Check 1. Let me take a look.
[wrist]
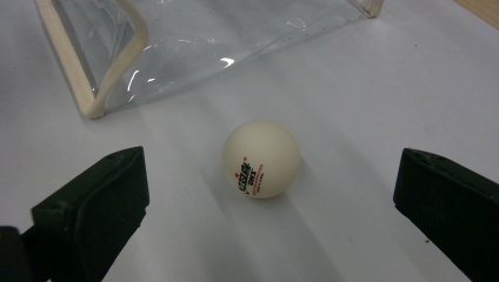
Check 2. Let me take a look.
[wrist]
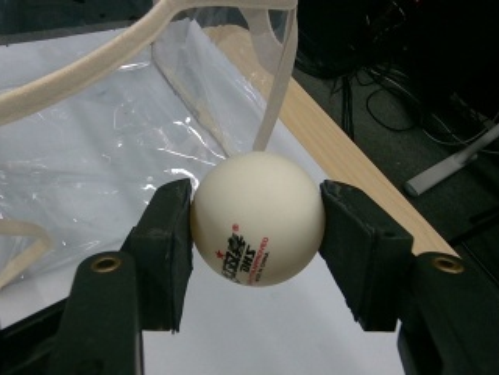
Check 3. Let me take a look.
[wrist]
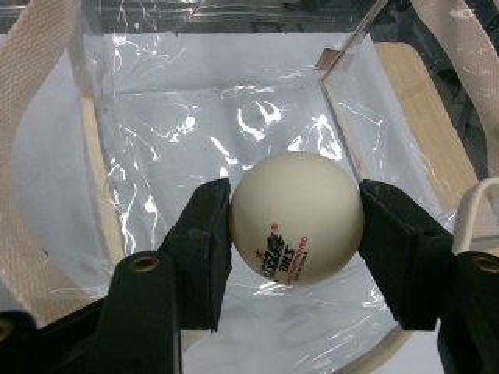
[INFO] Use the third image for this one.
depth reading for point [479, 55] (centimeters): 19
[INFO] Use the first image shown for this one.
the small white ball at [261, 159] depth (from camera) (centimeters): 11
